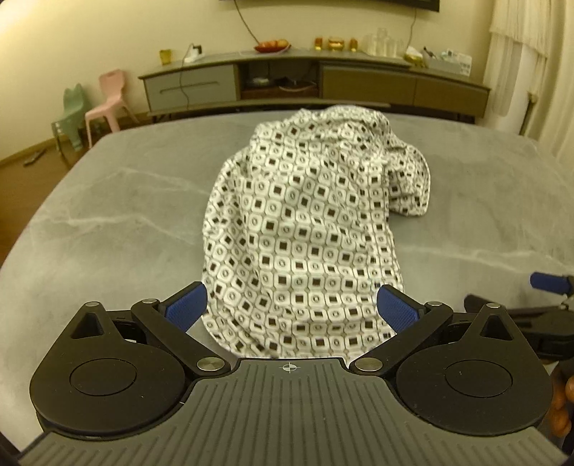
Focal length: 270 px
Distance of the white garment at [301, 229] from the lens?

23.2 cm

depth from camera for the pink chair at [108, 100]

166.2 cm

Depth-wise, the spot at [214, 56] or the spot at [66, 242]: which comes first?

the spot at [66, 242]

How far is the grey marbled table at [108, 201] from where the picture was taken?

35.9 cm

